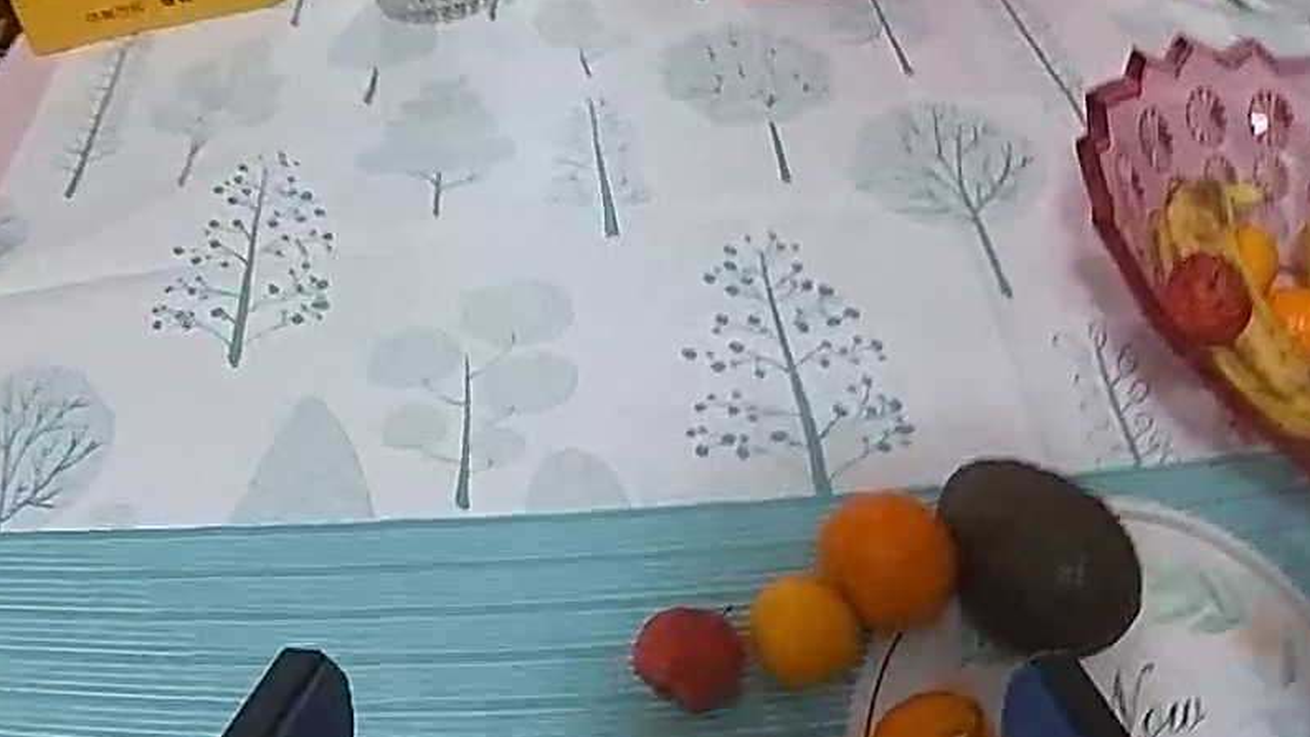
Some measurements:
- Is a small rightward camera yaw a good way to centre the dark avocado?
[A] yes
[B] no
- [A] yes
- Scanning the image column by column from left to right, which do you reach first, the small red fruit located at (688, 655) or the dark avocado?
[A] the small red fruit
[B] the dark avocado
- [A] the small red fruit
